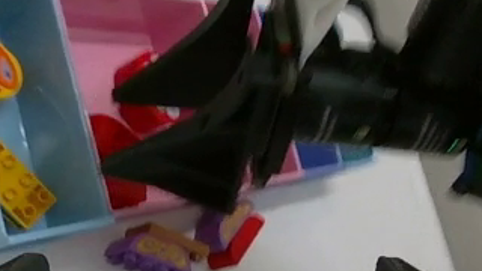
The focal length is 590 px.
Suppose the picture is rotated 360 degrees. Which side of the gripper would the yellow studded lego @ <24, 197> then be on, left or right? Left.
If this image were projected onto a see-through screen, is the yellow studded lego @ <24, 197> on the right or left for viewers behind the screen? Right.
